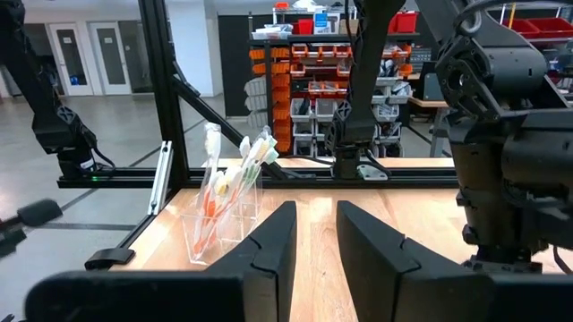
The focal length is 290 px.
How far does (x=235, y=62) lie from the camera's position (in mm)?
4297

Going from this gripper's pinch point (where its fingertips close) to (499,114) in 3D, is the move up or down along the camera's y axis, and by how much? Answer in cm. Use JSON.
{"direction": "up", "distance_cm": 5.6}

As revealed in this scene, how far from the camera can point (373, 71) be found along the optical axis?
48.8 cm

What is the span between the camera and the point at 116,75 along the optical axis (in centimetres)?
492.3

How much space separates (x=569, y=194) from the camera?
0.20m

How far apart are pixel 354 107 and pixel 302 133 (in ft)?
6.10

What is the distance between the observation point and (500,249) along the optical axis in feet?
0.91

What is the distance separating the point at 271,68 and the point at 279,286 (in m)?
2.51

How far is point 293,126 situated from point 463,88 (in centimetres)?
217.6

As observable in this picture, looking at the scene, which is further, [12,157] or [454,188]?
[12,157]

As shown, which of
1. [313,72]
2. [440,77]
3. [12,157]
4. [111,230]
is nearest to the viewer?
[440,77]

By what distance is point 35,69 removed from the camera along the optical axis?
532 millimetres

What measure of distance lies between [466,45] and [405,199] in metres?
0.37

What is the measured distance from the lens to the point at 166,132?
589 mm

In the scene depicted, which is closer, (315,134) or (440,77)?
(440,77)

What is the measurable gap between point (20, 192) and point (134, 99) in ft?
10.00

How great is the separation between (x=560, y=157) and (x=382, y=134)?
7.160ft

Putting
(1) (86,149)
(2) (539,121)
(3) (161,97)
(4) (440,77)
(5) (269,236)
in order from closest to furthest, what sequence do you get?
(5) (269,236)
(2) (539,121)
(4) (440,77)
(3) (161,97)
(1) (86,149)

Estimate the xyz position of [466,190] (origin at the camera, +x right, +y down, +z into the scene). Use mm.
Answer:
(176, 29, 281)

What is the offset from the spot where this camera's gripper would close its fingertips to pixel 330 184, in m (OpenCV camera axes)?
(0.081, 0.030, 0.506)

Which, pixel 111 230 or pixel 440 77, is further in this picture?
pixel 111 230

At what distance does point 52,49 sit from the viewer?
473.2cm

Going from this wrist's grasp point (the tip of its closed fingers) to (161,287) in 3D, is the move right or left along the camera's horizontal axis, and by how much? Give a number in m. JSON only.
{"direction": "left", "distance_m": 0.026}

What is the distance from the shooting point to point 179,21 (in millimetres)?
4672

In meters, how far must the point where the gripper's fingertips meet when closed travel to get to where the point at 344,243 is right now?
0.02

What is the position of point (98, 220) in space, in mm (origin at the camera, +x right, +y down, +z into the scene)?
(-1378, 425, 2067)

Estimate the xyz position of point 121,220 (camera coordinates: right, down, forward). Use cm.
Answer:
(-120.4, 42.3, 206.2)
